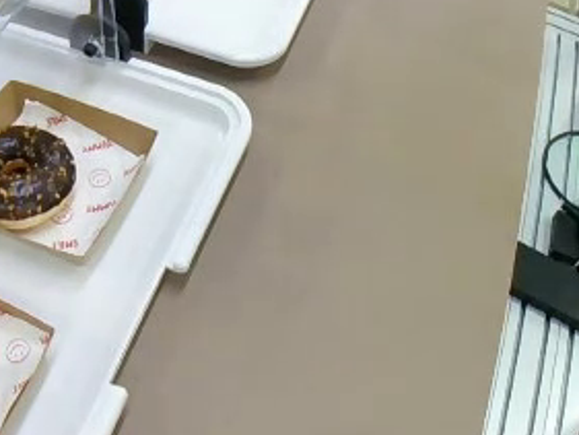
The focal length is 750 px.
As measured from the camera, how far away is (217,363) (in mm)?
529

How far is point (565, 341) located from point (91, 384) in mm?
504

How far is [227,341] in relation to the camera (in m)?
0.540

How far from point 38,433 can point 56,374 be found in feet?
0.148

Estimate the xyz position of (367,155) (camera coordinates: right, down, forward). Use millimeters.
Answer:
(69, -55, 657)

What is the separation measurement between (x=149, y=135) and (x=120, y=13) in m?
0.113

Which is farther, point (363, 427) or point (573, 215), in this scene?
point (573, 215)

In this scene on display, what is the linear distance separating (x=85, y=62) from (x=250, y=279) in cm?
24.7

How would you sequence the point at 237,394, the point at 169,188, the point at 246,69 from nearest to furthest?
the point at 237,394 → the point at 169,188 → the point at 246,69

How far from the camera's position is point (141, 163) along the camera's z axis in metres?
0.590

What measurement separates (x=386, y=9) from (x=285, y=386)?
0.437m

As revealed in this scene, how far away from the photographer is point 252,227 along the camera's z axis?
1.957 feet

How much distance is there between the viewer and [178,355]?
20.74 inches

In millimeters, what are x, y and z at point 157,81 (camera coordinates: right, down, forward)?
(-114, -118, 634)

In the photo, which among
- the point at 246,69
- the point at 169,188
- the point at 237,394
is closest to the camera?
the point at 237,394

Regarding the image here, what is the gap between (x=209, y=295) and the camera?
55.8 centimetres

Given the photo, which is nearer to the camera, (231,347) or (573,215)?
(231,347)

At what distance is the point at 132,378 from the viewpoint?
51.3 cm

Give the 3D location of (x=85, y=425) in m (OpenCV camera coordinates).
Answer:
(-0.135, 0.136, 0.466)

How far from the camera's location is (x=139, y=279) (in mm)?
545

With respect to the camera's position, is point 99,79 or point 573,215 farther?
point 573,215

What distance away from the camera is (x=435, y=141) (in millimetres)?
679

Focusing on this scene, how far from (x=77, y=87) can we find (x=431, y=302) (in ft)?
1.151
